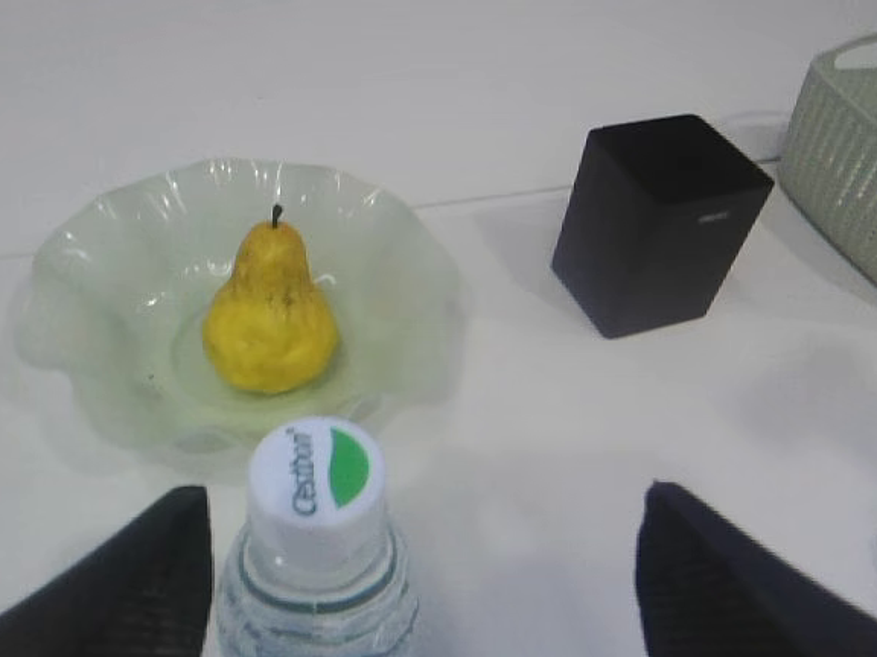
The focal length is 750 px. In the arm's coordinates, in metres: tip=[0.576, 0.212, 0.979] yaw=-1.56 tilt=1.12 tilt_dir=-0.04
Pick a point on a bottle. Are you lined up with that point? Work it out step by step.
Bottle: pixel (315, 599)
Spot straight below the gripper: below the image
Offset right in the image ≈ -0.019 m
Offset up in the image ≈ 0.020 m
Image right, in the arm's axes = (cos(yaw), sin(yaw)) = (cos(-1.56), sin(-1.56)) = (0.011, -1.000)
Image up, in the arm's axes = (-sin(yaw), cos(yaw)) = (1.000, 0.011)
Move = offset right × image right + offset up × image up = -0.019 × (0.011, -1.000) + 0.020 × (1.000, 0.011) = (0.020, 0.019) m
New position = tip + move = (0.576, 0.212) + (0.020, 0.019) = (0.596, 0.231) m
Distance to move = √(0.020² + 0.019²) = 0.028 m
Lined up (within 0.02 m)? 0.028 ≥ 0.02, so no
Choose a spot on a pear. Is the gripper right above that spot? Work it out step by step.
Pear: pixel (268, 326)
Spot straight below the gripper: below the image
Offset right in the image ≈ -0.056 m
Offset up in the image ≈ 0.192 m
Image right, in the arm's axes = (cos(yaw), sin(yaw)) = (cos(-1.56), sin(-1.56)) = (0.011, -1.000)
Image up, in the arm's axes = (-sin(yaw), cos(yaw)) = (1.000, 0.011)
Move = offset right × image right + offset up × image up = -0.056 × (0.011, -1.000) + 0.192 × (1.000, 0.011) = (0.191, 0.058) m
New position = tip + move = (0.576, 0.212) + (0.191, 0.058) = (0.767, 0.270) m
Distance to move = √(0.191² + 0.058²) = 0.200 m
Lined up (within 0.02 m)? 0.200 ≥ 0.02, so no
